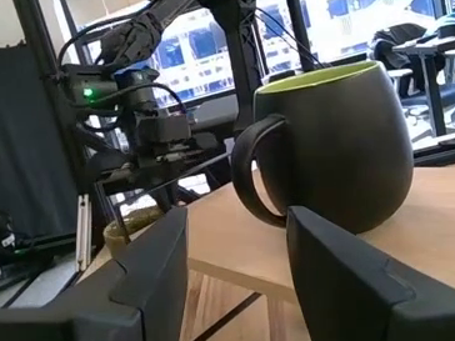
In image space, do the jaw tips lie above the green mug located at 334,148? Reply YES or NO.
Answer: NO
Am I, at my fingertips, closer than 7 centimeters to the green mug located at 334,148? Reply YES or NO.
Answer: NO
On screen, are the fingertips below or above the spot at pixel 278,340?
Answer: above
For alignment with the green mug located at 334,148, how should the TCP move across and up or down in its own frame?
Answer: 6.6 centimeters right, 2.6 centimeters down
